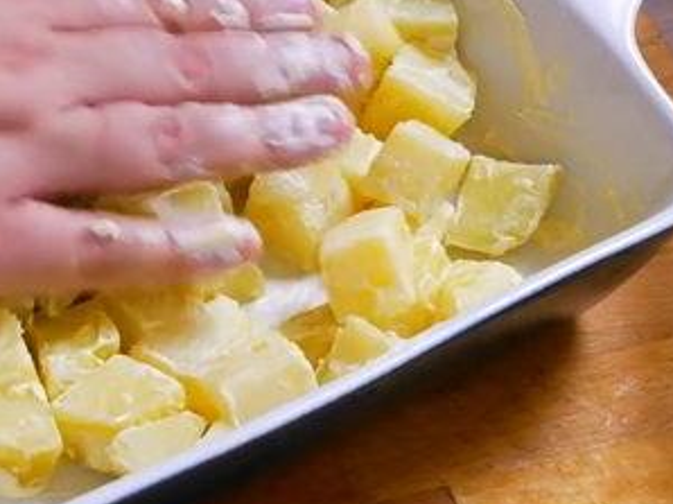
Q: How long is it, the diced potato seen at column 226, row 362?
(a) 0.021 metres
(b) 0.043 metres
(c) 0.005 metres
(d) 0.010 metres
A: (b) 0.043 metres
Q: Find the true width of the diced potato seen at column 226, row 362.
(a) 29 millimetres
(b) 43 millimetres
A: (a) 29 millimetres
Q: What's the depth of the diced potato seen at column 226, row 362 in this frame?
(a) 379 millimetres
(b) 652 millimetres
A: (b) 652 millimetres
